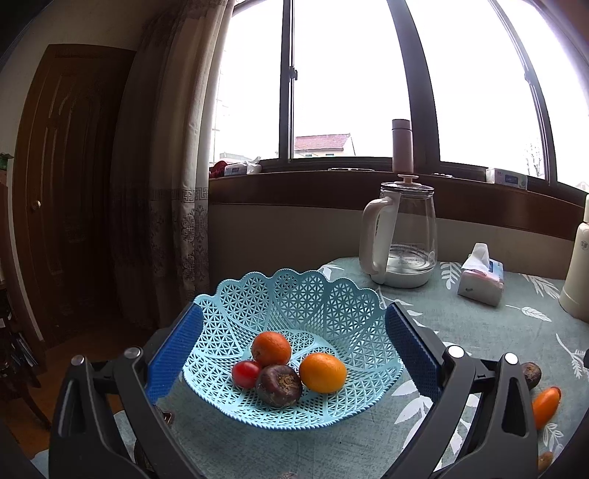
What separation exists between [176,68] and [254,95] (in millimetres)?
439

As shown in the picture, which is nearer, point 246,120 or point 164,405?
point 164,405

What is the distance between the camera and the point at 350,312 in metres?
0.26

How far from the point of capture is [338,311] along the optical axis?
267 millimetres

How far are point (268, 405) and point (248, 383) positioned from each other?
27 millimetres

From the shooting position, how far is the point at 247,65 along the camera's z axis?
886 mm

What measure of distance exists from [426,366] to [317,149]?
2.873 feet

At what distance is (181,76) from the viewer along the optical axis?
754 millimetres

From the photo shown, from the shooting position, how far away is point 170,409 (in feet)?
0.45

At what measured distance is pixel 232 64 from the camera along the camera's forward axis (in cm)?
92.9

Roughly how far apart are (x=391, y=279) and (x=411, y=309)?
0.309 feet

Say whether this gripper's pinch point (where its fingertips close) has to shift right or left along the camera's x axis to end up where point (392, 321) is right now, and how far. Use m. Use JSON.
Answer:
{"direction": "right", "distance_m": 0.051}

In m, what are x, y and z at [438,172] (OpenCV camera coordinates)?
(0.488, -0.231, 0.614)

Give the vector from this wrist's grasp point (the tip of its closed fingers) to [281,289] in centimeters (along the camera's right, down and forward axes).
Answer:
(-1.4, 2.8, 16.2)

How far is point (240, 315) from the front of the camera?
0.850 ft

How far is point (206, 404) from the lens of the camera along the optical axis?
0.490ft

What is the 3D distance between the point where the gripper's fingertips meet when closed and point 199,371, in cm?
11.4

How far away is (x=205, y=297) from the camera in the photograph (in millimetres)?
234

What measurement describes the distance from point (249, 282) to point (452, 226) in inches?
21.69

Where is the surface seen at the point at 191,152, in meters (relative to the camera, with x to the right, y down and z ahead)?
(-0.386, -0.343, 0.761)

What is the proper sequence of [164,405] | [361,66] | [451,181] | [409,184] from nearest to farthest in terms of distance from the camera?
[164,405], [409,184], [451,181], [361,66]

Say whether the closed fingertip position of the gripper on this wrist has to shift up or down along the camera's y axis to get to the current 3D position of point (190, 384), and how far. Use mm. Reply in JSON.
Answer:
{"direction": "down", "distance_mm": 65}

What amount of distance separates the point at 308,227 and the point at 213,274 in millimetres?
536

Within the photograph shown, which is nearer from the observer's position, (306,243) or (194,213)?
(306,243)

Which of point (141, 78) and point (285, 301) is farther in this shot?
point (141, 78)

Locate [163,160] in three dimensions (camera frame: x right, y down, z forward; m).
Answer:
(-0.572, -0.360, 0.842)

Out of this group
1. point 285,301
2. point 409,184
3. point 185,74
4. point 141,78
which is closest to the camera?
point 285,301
